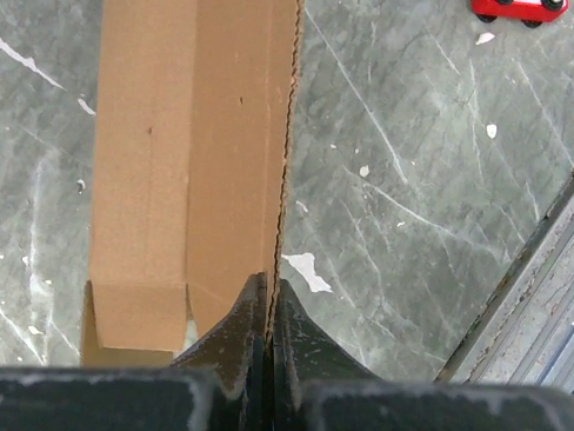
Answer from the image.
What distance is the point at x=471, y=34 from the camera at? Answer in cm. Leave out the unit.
35.6

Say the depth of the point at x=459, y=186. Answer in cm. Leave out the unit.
34.7

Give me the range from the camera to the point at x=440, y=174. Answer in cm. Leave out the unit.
34.5

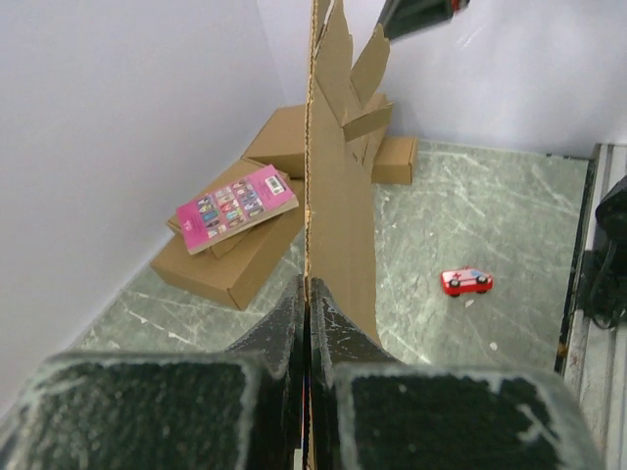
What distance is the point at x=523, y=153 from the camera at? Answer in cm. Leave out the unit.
75.1

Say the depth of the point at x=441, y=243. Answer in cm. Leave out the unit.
64.7

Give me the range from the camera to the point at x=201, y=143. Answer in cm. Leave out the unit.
82.9

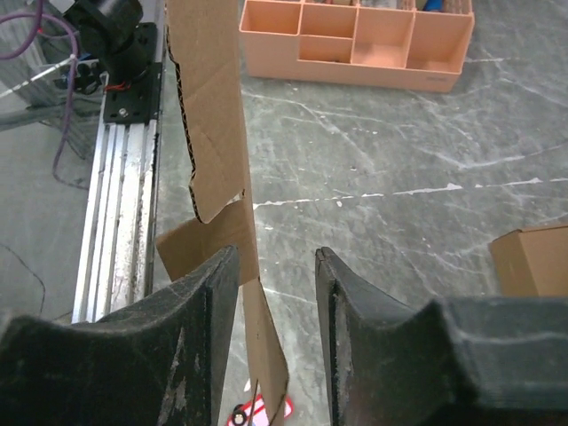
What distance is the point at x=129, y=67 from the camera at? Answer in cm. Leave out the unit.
52.5

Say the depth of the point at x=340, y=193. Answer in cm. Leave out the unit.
49.0

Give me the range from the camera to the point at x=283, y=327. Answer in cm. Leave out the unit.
42.9

